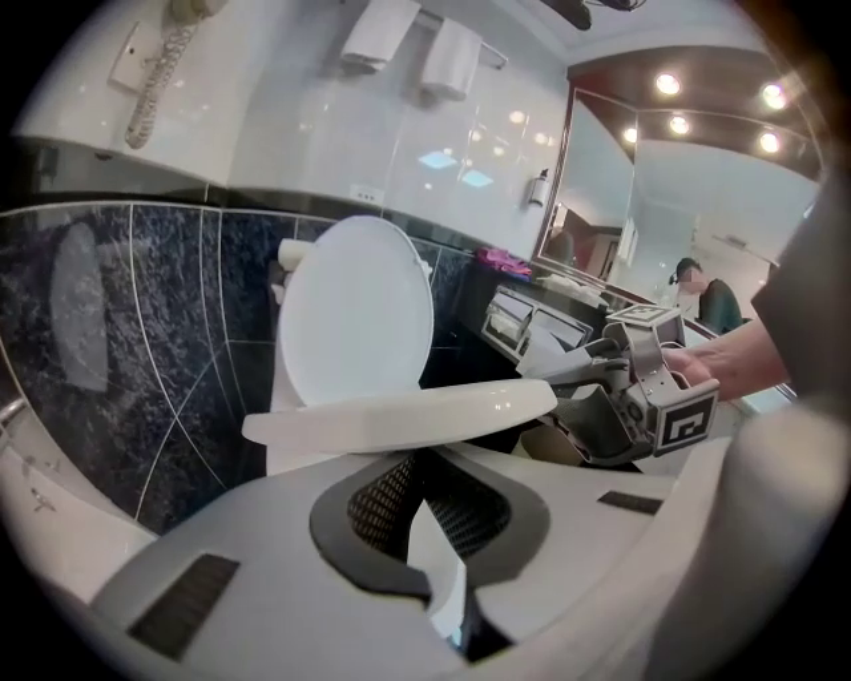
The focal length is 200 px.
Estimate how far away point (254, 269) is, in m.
0.470
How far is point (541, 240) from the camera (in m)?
0.790
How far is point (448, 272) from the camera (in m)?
0.719
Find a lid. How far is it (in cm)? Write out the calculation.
Pixel: (355, 322)
Opposite edges: (279, 318), (431, 298)
Span in pixels = √((431 - 279)² + (318 - 298)²) = 153 px
True span ≈ 34.2 cm
Distance = focal length × true span / span in pixels = 200 × 34.2 / 153 = 44.7 cm
